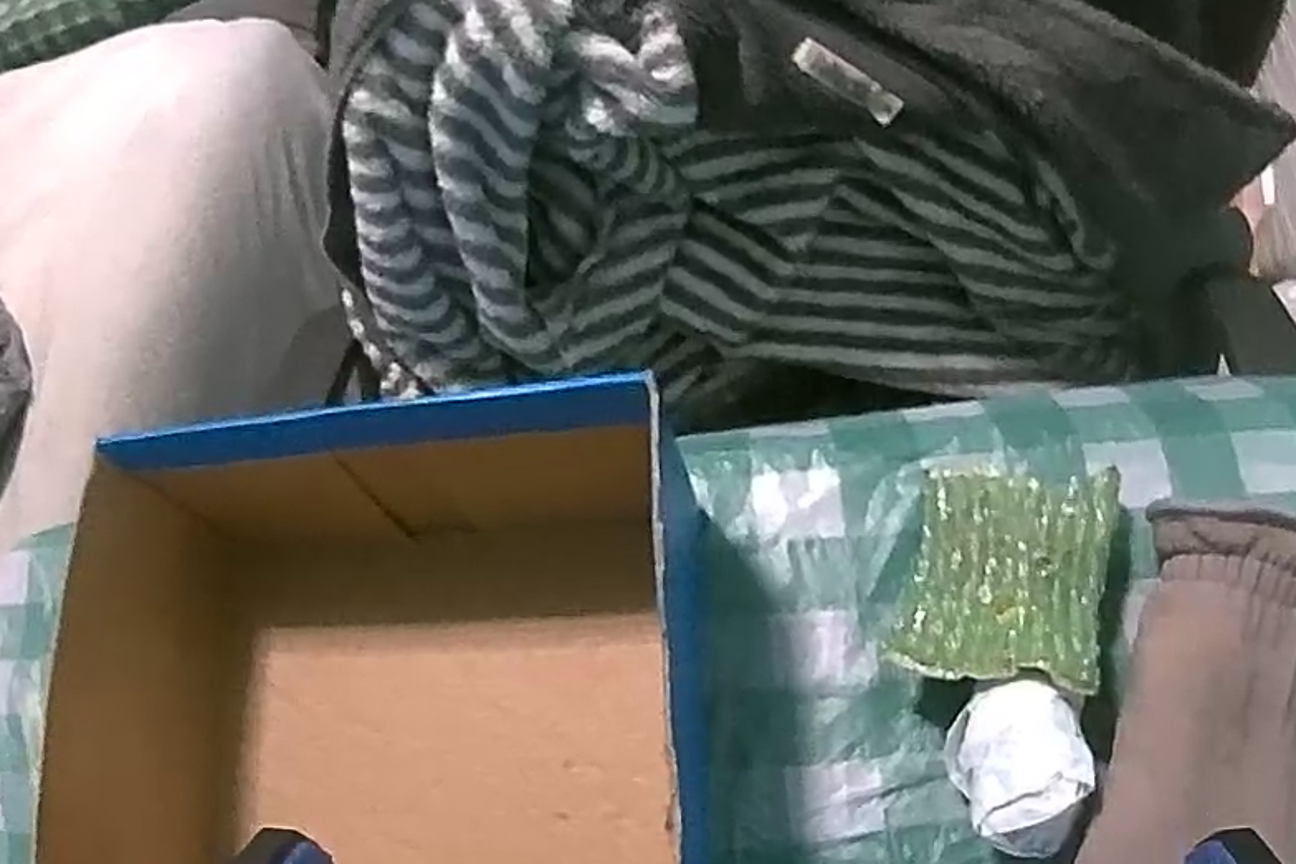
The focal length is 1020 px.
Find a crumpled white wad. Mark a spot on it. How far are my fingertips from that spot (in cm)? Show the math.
Where the fingertips would meet: pixel (751, 803), depth ≈ 13.1 cm
Crumpled white wad: pixel (1022, 769), depth ≈ 31.7 cm
Ahead = object depth − fingertip depth = 31.7 − 13.1 = 18.6 cm
Right of the fingertips ≈ 8.8 cm
Down from the fingertips ≈ 4.0 cm
Total distance = √(ahead² + right² + down²) = √(18.6² + 8.8² + 4.0²) = 21.0 cm
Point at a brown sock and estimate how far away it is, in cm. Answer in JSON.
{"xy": [1215, 769], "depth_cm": 32.2}
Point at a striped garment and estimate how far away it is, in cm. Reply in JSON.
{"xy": [592, 204], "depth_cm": 54.9}
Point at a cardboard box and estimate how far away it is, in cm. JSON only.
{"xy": [427, 800], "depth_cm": 38.0}
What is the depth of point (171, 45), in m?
0.97
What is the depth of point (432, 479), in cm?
37.0
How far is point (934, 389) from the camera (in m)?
0.62
